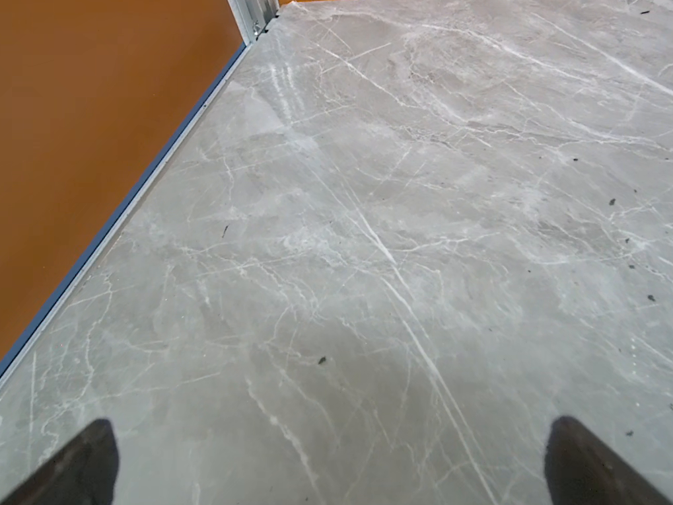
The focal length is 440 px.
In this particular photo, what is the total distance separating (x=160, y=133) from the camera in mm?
405

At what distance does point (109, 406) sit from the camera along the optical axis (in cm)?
23.2

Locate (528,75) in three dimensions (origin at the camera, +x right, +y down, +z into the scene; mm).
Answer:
(135, -117, 298)

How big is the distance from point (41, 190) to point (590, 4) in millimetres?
435

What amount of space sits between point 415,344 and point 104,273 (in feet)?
0.65

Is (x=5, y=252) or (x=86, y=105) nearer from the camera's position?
(x=5, y=252)

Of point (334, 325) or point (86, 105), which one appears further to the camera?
point (86, 105)

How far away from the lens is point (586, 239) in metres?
0.22

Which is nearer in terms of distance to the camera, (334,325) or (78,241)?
(334,325)

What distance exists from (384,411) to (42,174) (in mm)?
282

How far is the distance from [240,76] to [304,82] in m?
0.07

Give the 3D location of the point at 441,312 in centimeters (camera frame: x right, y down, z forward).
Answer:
(5.0, 2.6, 21.8)

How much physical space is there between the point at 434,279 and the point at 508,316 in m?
0.04

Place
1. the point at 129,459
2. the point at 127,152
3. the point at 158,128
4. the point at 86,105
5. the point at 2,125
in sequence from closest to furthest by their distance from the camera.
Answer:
the point at 129,459 → the point at 2,125 → the point at 86,105 → the point at 127,152 → the point at 158,128

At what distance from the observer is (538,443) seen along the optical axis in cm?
18.0

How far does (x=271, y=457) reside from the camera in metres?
0.20

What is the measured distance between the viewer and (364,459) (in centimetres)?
19.2

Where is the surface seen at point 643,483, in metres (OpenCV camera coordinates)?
(0.051, 0.035, 0.079)

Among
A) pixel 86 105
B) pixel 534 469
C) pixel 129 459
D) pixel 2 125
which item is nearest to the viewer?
pixel 534 469

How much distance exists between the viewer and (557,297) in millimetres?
209

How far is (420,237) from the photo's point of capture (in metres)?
0.24

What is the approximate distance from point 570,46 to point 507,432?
25.9 cm

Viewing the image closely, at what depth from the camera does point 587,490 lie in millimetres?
89
